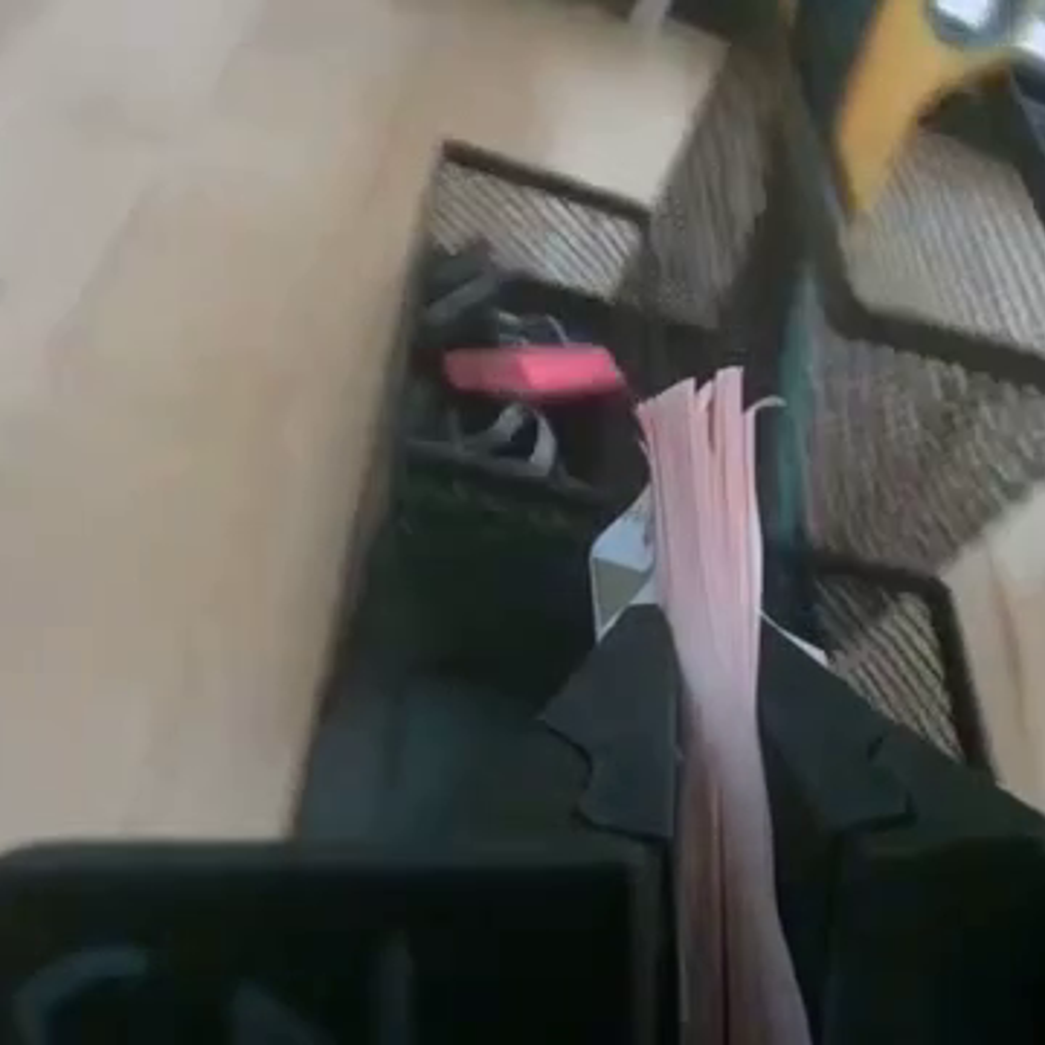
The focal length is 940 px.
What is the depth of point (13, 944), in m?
0.034
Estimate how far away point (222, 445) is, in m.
0.204
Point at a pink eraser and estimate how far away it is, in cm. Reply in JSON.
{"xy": [518, 373], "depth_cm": 18.7}
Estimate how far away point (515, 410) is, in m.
0.188
